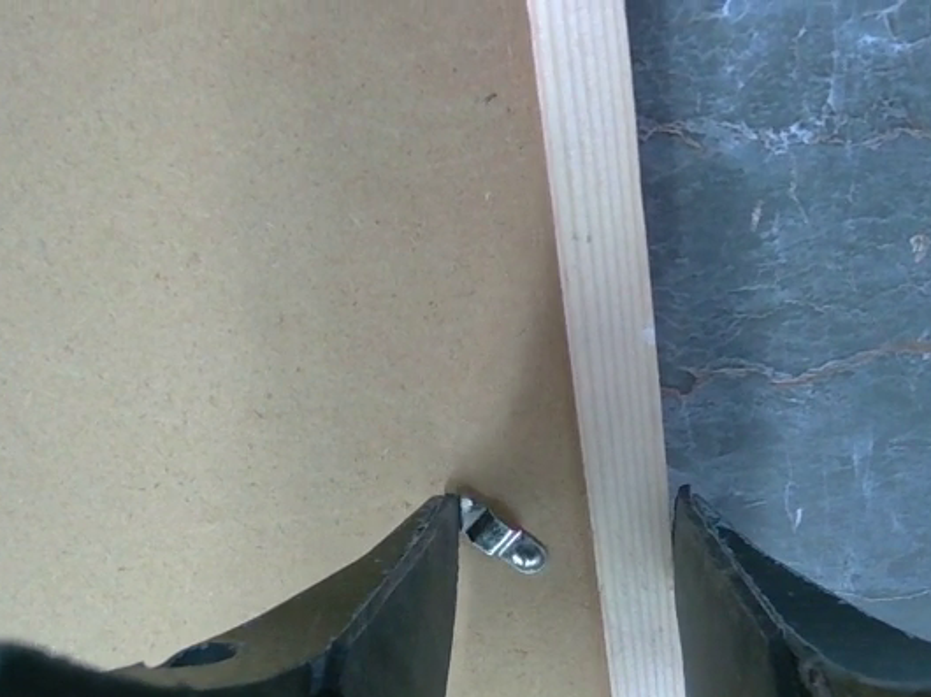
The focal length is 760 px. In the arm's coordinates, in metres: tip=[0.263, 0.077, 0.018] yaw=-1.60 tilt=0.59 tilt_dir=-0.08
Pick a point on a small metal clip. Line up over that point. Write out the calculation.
Small metal clip: at (497, 539)
Going straight down, the gripper lands at: (565, 490)
Offset right in the picture ≈ -0.015 m
Offset up in the picture ≈ -0.011 m
Picture right, in the arm's axes = (cos(yaw), sin(yaw)) = (cos(-1.60), sin(-1.60)) = (-0.029, -1.000)
Picture up, in the arm's axes = (-sin(yaw), cos(yaw)) = (1.000, -0.029)
Move = offset right × picture right + offset up × picture up = -0.015 × (-0.029, -1.000) + (-0.011) × (1.000, -0.029) = (-0.011, 0.015) m
Target = tip + move = (0.263, 0.077) + (-0.011, 0.015) = (0.252, 0.092) m
Distance to move = √((-0.011)² + 0.015²) = 0.019 m
Lined up to begin with (within 0.02 m)? 0.019 < 0.02, so yes
